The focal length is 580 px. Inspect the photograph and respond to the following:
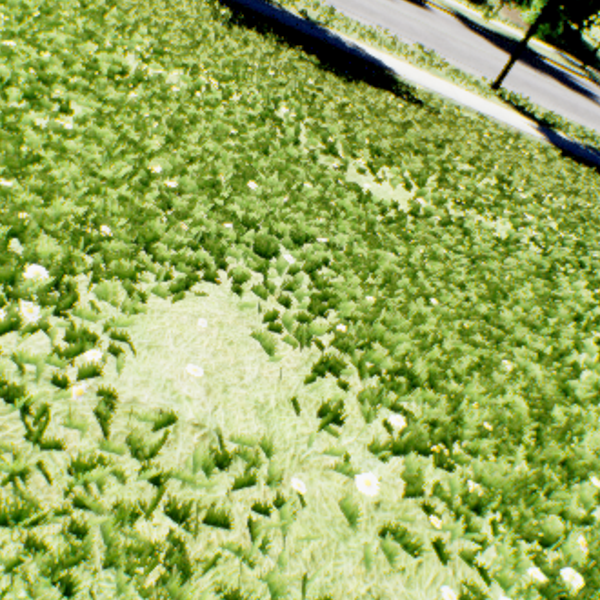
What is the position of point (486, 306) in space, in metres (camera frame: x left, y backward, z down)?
(-1.23, -3.98, 0.03)

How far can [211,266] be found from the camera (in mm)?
3001

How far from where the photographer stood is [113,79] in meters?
4.65

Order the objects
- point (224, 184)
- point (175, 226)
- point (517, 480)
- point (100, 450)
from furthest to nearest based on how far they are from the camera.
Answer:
point (224, 184) > point (175, 226) > point (517, 480) > point (100, 450)

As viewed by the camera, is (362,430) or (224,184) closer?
(362,430)

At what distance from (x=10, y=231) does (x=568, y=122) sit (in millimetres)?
14971

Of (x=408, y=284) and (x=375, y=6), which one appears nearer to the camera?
(x=408, y=284)

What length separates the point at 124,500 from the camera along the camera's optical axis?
1.81 m

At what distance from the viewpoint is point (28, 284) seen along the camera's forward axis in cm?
233

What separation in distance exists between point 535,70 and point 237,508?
21.4 m

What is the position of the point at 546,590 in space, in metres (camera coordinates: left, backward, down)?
(-0.88, -2.24, 1.03)

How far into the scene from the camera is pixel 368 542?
2154 millimetres

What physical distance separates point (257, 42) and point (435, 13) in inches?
573

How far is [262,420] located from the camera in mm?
2378

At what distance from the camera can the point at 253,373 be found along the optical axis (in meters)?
2.57

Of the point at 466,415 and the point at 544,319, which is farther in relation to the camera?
the point at 544,319

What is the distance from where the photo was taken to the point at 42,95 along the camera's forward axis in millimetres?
3805

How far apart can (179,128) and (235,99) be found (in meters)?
1.64

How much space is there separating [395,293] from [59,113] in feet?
8.01

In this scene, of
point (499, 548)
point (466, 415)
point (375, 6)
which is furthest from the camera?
point (375, 6)

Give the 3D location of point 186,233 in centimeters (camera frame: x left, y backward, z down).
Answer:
(63, -316, -37)

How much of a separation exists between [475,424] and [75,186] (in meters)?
2.37

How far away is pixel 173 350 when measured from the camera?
2.46 metres
